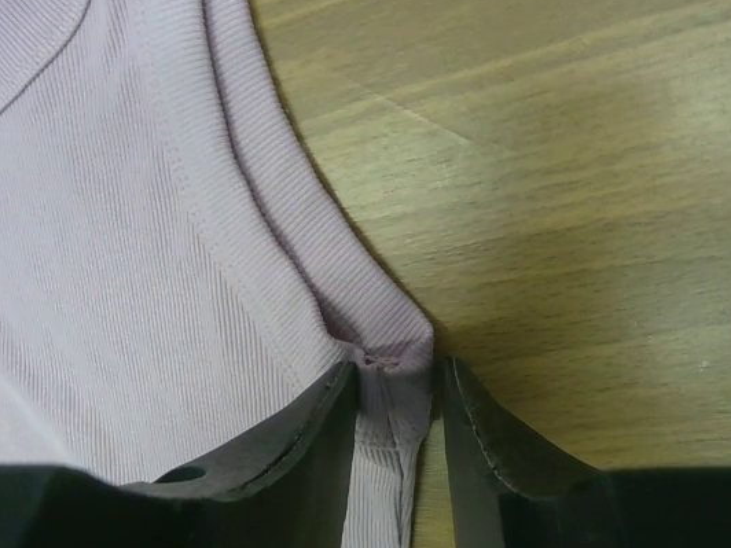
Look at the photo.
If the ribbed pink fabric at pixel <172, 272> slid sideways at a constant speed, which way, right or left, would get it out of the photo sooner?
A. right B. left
B.
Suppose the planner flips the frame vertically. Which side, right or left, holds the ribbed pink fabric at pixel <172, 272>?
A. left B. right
A.
